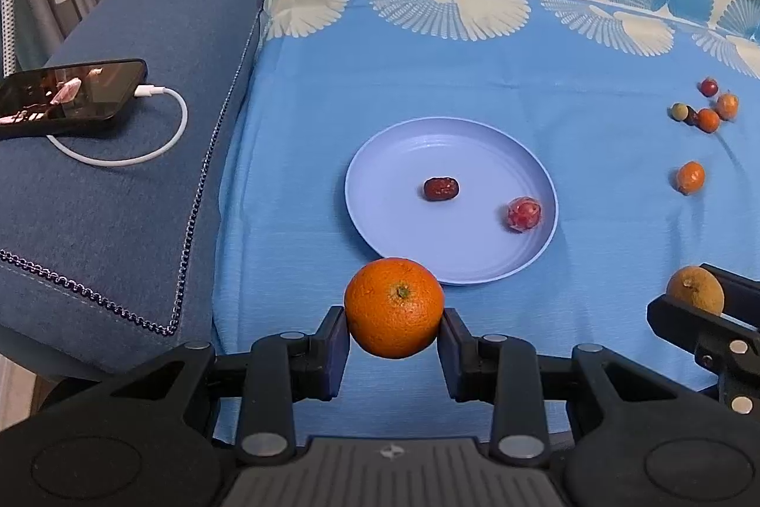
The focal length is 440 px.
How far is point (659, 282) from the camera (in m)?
0.371
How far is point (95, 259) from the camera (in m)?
0.228
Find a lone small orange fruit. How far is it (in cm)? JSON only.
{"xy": [689, 175], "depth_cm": 43.3}
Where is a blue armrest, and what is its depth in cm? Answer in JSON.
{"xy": [85, 220], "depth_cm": 23.2}
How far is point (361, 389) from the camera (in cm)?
31.7
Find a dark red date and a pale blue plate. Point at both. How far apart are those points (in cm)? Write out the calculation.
Dark red date: at (441, 188), depth ≈ 41.5 cm
Pale blue plate: at (386, 148), depth ≈ 45.1 cm
Offset in the image plane ≈ 6.8 cm
Depth offset = 45.1 - 41.5 = 3.6 cm
Total distance = √(offset in the image plane² + depth offset²) = √(6.8² + 3.6²) = 7.7 cm
